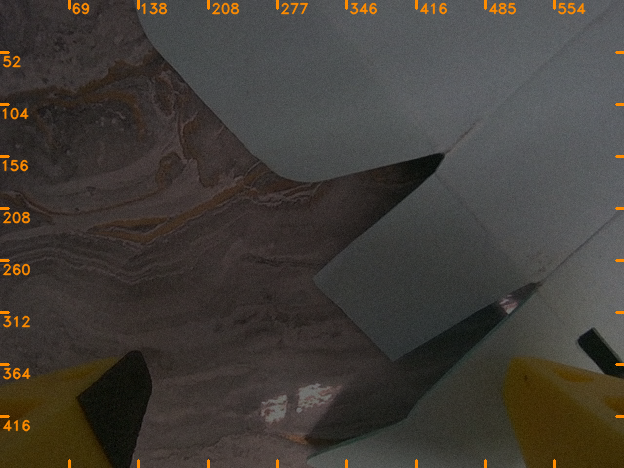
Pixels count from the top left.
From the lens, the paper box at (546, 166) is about 9.3 centimetres away.
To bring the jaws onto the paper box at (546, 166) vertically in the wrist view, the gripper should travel 4.7 centimetres up.
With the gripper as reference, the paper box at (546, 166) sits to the right.
